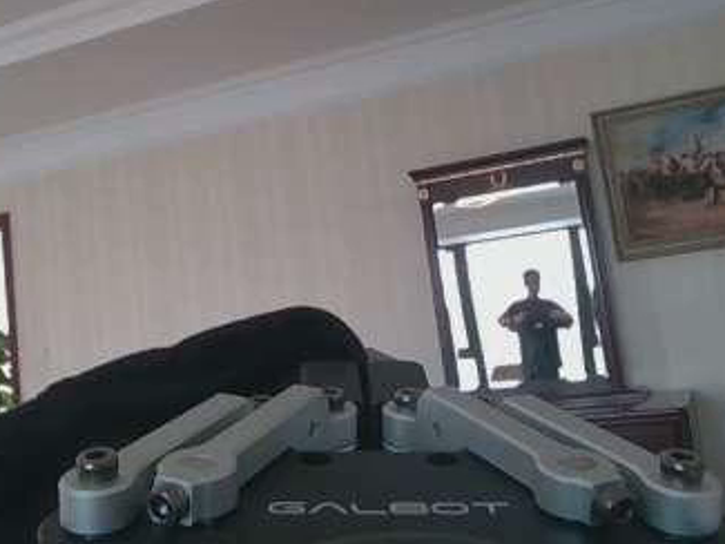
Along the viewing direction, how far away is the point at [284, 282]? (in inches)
155.4 inches.
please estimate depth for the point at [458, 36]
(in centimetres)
363.6 centimetres.
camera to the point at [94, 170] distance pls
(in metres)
4.321 metres.
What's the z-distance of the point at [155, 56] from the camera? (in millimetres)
3493 millimetres.
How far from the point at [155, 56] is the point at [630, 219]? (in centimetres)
199.9 centimetres.
